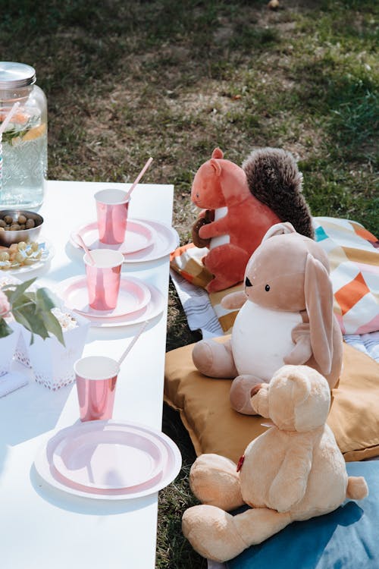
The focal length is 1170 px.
Among the pink plastic cup at (96,386) and the pink paper plate at (107,494), which one is larger lengthwise?
the pink paper plate
Which is the closer of the two, the pink paper plate at (107,494) or the pink drinking straw at (139,177)?
the pink paper plate
